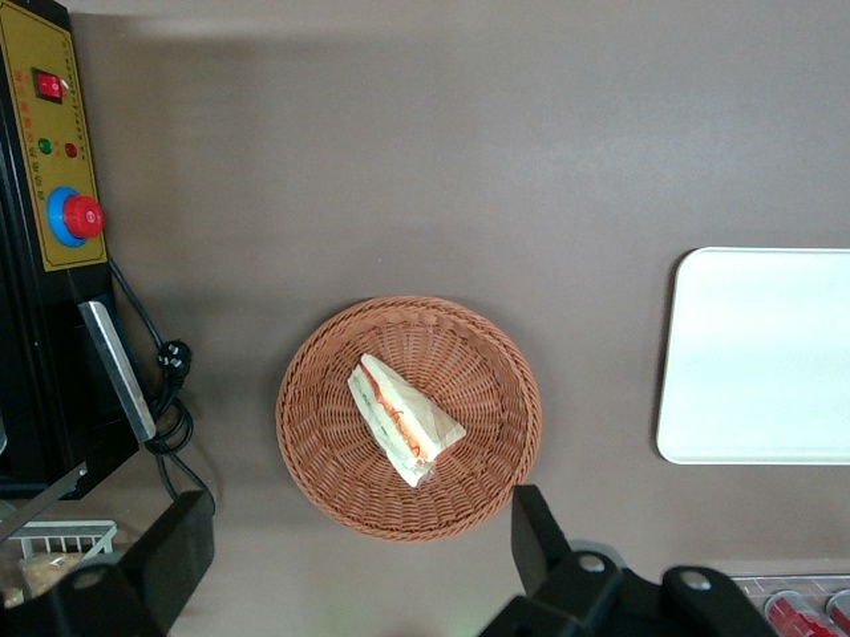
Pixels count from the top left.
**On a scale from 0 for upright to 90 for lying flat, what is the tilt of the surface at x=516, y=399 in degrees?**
28

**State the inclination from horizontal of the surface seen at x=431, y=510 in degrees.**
53

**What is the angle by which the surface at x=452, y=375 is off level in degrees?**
2

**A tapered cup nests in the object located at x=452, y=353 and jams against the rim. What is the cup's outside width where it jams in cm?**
27

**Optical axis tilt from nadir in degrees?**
12

